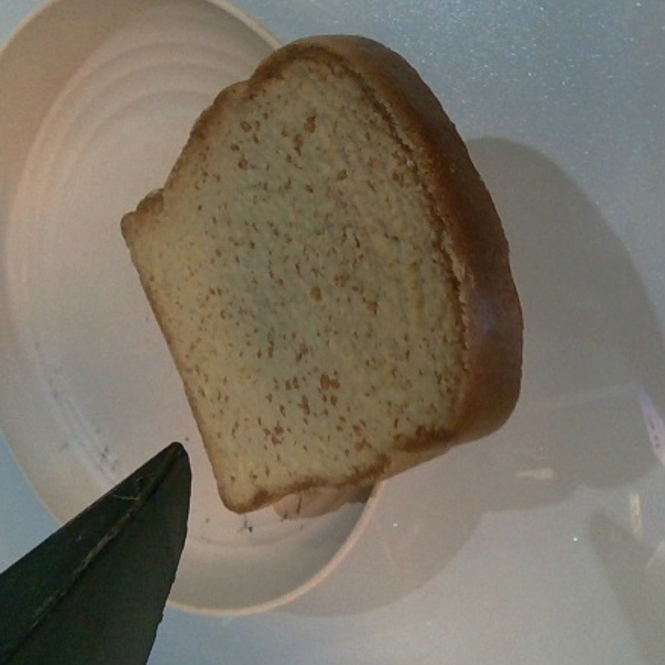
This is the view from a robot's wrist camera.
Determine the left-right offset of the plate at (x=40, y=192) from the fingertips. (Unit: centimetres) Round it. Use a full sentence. Centering the tool tip on the plate at (x=40, y=192) calls for a sideways translation of 15 cm left.
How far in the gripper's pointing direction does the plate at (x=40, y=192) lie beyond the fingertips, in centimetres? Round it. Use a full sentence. Along the tool axis, the plate at (x=40, y=192) sits beyond the tool tip by 17 cm.
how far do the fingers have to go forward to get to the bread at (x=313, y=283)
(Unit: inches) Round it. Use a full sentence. Measured along the approach axis, the fingertips are short of the bread at (x=313, y=283) by 2 in.
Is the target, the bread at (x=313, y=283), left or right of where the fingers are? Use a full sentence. Horizontally, the bread at (x=313, y=283) is offset from the gripper to the left.
